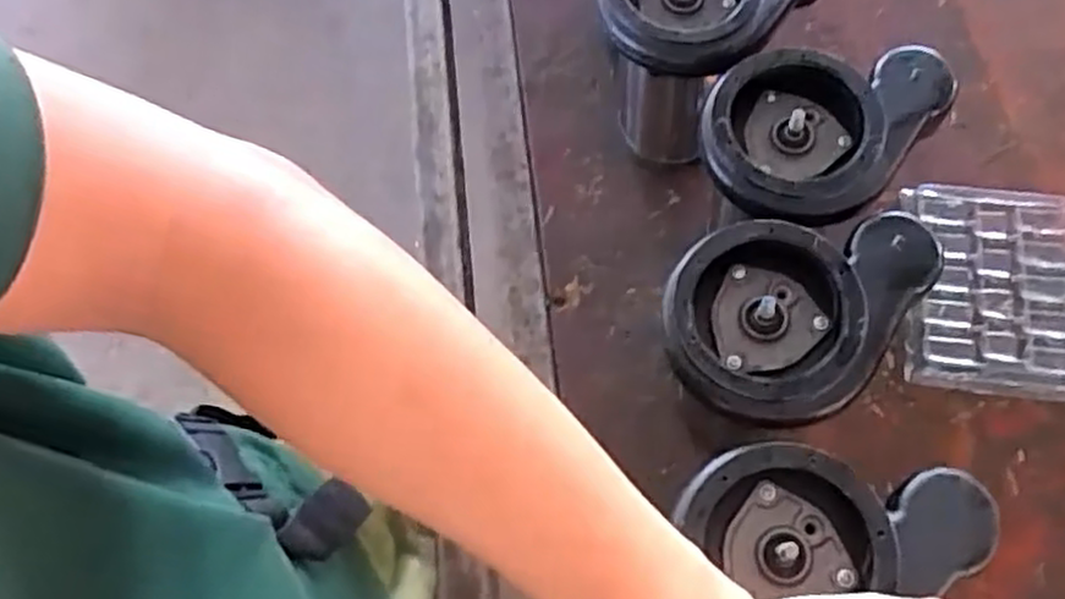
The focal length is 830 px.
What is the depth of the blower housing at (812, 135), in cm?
53.6
